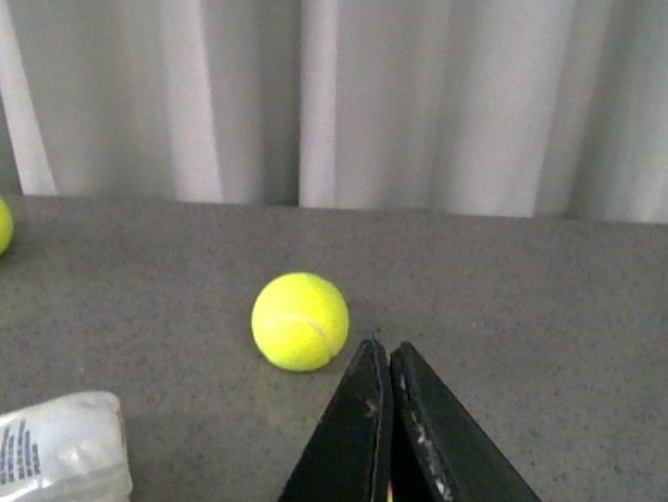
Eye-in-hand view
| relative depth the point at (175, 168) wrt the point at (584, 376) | 0.182 m |
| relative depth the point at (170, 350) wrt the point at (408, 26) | -0.086 m |
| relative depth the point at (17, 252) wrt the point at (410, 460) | 0.510 m |
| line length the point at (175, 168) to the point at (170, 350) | 0.241 m |
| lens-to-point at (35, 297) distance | 0.546 m |
